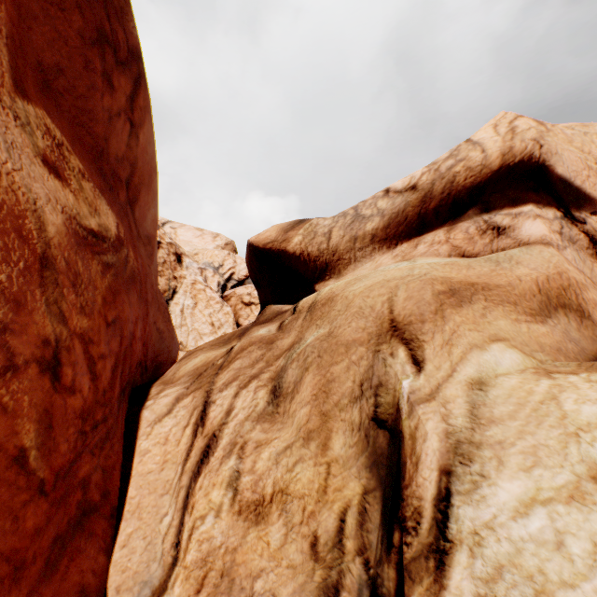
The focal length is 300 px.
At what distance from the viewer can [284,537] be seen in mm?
3311

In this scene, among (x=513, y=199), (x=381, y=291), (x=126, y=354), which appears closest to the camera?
(x=381, y=291)

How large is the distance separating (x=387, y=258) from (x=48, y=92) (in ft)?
18.9

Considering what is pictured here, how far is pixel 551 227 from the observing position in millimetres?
5086

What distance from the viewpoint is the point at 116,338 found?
4289 millimetres

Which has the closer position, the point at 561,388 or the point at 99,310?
the point at 561,388

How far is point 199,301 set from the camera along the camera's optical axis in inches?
1289

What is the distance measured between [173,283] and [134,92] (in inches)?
1062

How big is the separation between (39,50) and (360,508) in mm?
6488

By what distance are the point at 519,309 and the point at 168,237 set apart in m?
33.7

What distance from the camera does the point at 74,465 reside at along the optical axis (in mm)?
3191

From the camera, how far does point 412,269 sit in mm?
4684

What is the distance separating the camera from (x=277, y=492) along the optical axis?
346cm

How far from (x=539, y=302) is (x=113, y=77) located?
24.6 ft

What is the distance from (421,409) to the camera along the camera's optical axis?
2975mm

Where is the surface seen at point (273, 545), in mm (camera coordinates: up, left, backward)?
(-2751, 276, -3328)

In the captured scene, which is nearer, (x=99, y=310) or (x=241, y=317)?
(x=99, y=310)

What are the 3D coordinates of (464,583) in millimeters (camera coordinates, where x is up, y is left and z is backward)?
(-1784, -1036, -1868)

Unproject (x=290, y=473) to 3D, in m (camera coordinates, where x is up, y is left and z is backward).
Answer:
(-2.06, 0.09, -3.52)

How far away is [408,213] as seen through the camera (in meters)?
5.92

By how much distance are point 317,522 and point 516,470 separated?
2103mm

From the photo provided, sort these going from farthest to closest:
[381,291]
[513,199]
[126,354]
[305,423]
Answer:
[513,199] → [126,354] → [381,291] → [305,423]

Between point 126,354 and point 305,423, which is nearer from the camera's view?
point 305,423
